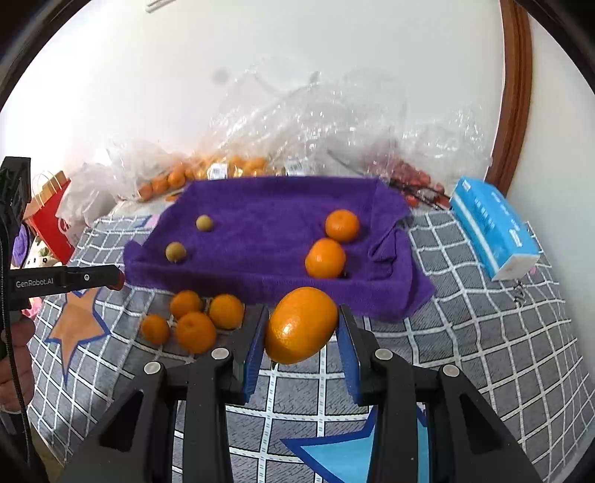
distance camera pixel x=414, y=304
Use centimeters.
It's roughly 21 centimeters from the lens.
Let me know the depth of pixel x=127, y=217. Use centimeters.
Roughly 37 centimeters from the viewpoint.
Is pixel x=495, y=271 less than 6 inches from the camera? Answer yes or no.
no
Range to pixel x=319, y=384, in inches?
About 7 inches from the camera.
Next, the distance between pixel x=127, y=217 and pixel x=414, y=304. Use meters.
They're about 0.52 meters apart.
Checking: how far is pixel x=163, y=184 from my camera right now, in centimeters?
Estimated at 42 centimeters.
